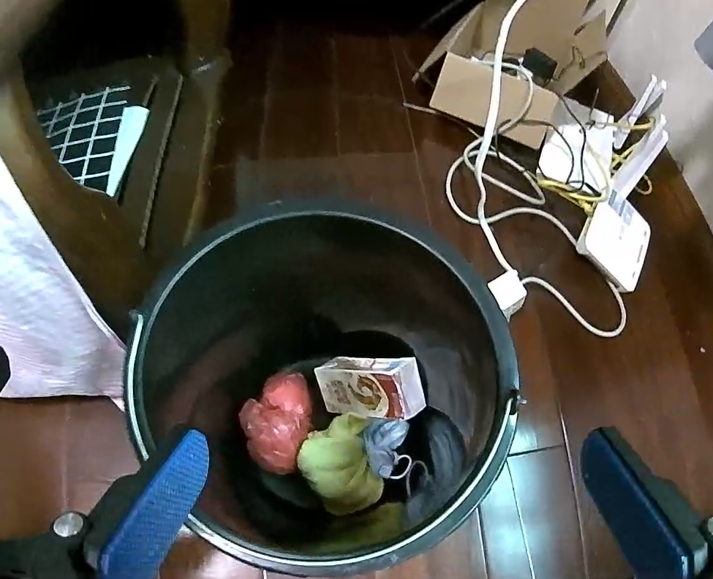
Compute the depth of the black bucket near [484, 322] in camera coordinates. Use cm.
Looks like 28.2 cm.
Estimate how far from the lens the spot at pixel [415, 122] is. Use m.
I'd estimate 0.708 m.
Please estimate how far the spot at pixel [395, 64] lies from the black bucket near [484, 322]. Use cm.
67.6 cm or so.
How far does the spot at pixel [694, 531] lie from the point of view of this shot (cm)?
About 5.6 cm.
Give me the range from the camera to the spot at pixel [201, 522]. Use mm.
Its depth is about 209 mm.
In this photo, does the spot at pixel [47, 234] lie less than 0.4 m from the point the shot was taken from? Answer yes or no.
Yes.
